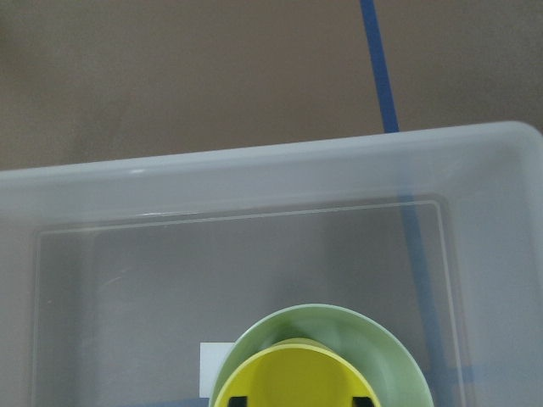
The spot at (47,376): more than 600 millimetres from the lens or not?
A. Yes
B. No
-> B.
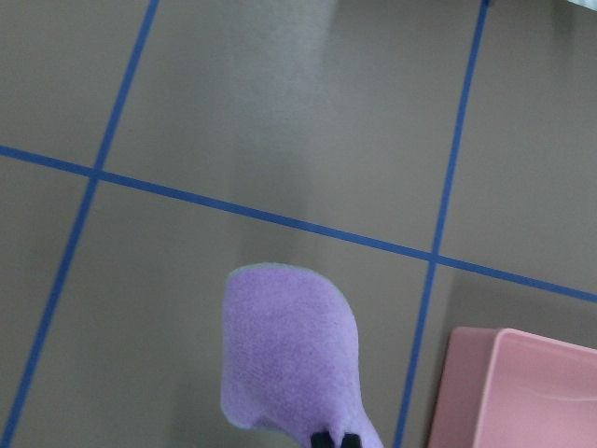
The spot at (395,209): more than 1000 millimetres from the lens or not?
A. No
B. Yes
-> A.
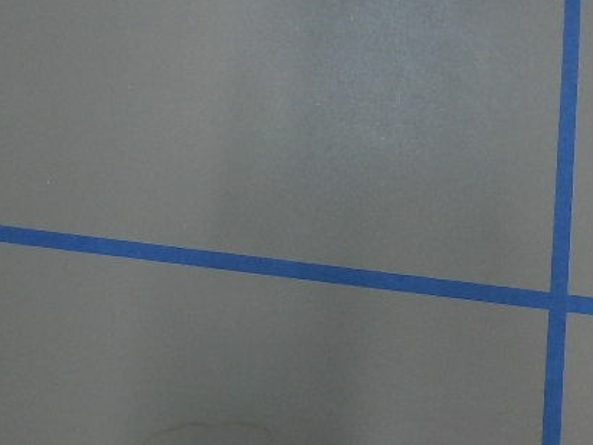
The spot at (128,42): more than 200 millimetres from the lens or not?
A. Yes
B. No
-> A.
